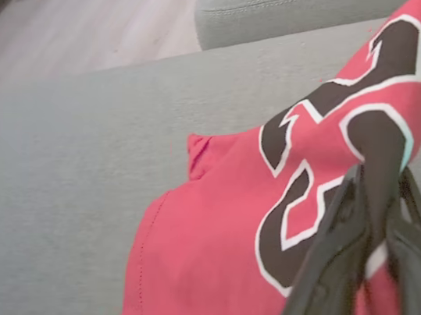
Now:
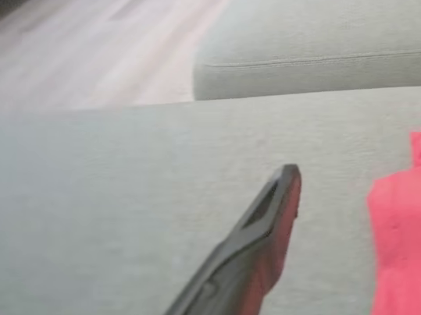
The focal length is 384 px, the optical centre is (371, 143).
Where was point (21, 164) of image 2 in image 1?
[31, 137]
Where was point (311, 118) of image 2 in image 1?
[309, 62]
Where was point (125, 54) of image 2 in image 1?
[144, 5]
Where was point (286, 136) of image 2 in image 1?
[281, 85]
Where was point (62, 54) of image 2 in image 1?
[86, 13]
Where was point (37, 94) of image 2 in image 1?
[70, 56]
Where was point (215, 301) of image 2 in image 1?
on the gripper
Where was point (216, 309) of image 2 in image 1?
on the gripper
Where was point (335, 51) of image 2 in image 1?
out of view
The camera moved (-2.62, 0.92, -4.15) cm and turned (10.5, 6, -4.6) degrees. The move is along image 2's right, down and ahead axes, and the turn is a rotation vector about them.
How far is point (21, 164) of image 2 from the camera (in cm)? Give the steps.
In image 1: (31, 137)
Lens distortion: too large to triangulate
Depth by eye ≈ 37.4 cm
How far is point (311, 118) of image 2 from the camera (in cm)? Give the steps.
In image 1: (309, 62)
Lens distortion: small
Without the rotation = (309, 62) rotated by (-10.5, -6, 4.6) degrees = (273, 126)
Shift in x = 273 − 311 = -38 px
Pixels from centre = 273 − 371 = -98 px
Depth = (focal length × move right − pixels from centre × move ahead) / shift = (384 × (-2.62) − (-98) × (-4.15)) / (-38) = (-1006.08 − 406.7) / (-38) = -1412.78 / (-38) = 37.2 cm
